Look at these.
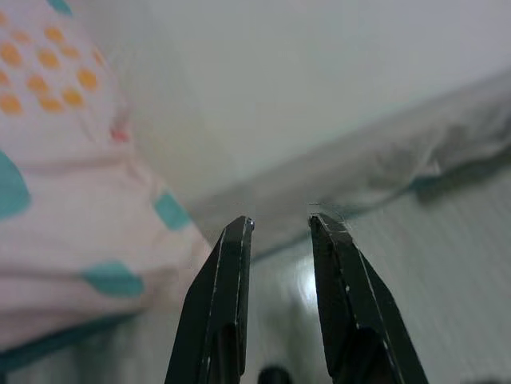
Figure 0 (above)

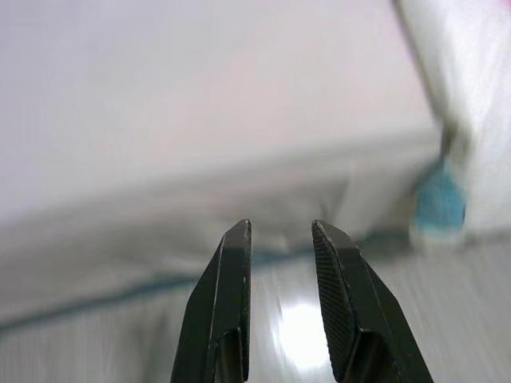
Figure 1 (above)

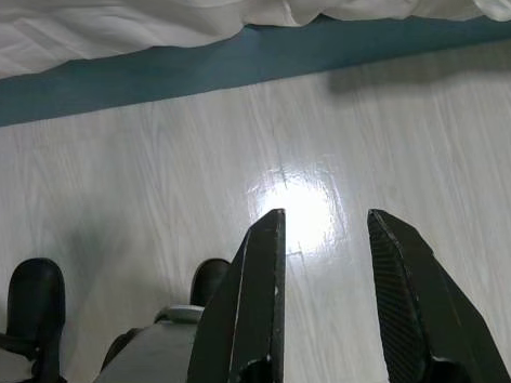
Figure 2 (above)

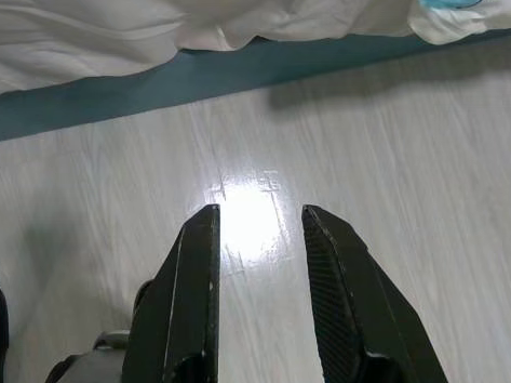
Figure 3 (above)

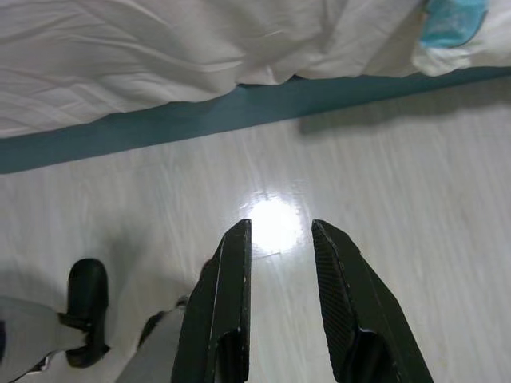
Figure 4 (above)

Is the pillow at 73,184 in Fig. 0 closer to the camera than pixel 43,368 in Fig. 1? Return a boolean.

true

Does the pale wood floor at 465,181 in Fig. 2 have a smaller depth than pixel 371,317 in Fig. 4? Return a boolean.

false

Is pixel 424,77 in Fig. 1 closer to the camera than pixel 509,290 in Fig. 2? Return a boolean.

true

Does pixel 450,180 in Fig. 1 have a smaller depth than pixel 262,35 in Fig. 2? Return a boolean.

true

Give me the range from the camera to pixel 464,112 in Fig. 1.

34.8 centimetres

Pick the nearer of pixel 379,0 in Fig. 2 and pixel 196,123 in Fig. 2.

pixel 379,0 in Fig. 2

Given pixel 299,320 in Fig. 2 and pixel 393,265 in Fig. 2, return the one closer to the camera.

pixel 393,265 in Fig. 2

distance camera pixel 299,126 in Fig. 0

33.0 centimetres

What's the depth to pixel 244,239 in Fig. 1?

9.1 centimetres

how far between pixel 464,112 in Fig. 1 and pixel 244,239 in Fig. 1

36.0 centimetres

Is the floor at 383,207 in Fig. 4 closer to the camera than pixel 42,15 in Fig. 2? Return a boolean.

false

